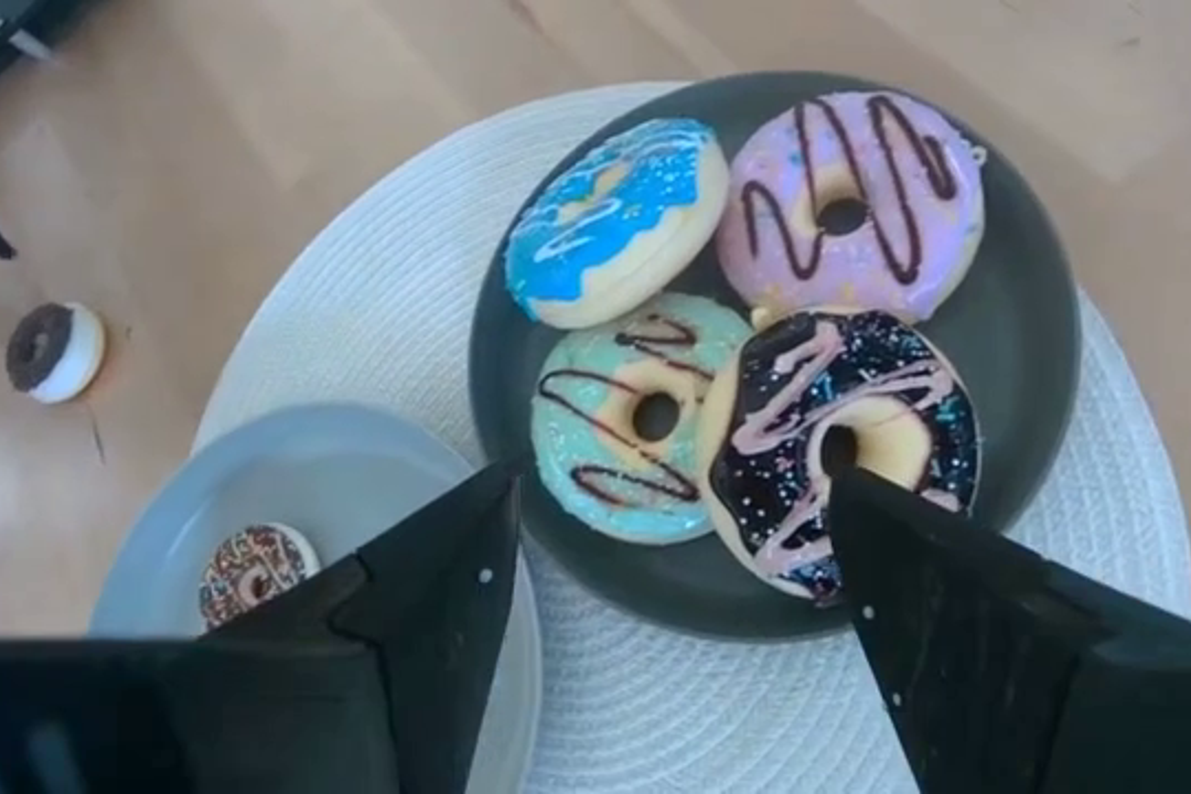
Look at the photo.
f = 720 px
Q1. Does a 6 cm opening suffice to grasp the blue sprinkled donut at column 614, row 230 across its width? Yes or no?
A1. no

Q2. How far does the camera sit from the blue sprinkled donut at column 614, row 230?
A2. 21.2 cm

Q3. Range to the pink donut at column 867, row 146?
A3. 22.9 cm

